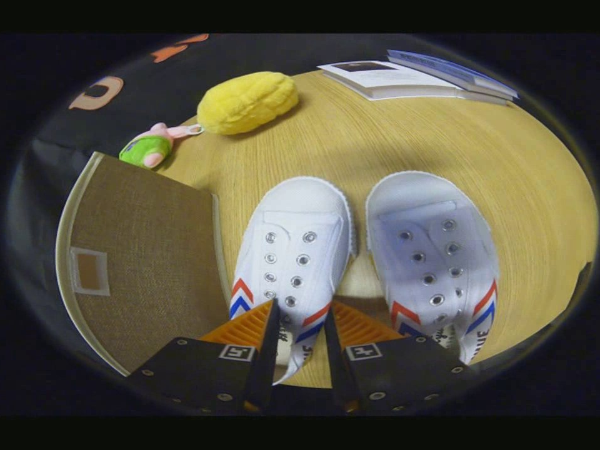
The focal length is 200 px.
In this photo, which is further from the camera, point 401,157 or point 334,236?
point 401,157

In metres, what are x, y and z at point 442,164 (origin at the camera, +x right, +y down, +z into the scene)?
(0.139, -0.070, 0.158)

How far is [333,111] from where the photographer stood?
0.225m

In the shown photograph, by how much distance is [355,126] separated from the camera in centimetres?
20.6

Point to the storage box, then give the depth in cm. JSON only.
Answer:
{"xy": [146, 269], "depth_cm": 12.2}

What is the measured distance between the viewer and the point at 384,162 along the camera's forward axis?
0.183 m

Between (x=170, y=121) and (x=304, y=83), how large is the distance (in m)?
0.586

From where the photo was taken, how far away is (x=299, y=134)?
234 mm

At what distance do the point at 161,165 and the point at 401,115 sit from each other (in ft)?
1.583

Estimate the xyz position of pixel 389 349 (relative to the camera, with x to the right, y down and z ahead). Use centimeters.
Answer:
(3.7, 5.8, 6.4)

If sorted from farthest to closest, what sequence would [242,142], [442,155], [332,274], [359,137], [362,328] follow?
[242,142]
[359,137]
[442,155]
[332,274]
[362,328]

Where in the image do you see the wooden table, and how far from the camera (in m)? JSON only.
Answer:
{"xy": [427, 144], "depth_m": 0.169}

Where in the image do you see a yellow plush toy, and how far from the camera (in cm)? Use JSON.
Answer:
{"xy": [247, 102], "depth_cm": 19.6}

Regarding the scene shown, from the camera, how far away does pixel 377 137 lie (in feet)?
0.633

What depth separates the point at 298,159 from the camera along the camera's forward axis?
22.3 cm

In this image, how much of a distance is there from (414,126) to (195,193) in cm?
26.5

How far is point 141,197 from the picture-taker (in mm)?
136

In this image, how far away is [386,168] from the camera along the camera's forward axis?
180 mm

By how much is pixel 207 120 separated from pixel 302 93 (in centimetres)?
15.5

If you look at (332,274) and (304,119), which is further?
(304,119)
